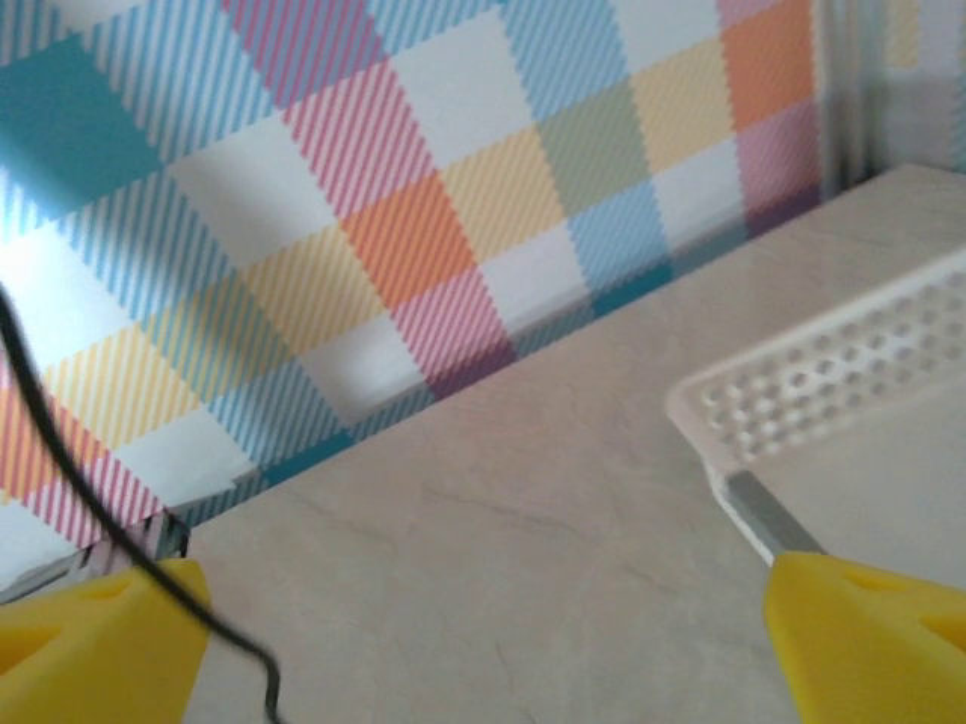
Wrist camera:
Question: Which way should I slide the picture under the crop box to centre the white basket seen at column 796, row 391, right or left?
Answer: left

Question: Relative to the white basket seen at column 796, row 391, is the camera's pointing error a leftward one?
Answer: yes

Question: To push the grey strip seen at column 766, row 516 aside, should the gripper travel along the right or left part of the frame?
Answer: right

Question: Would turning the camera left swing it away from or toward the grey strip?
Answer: away from

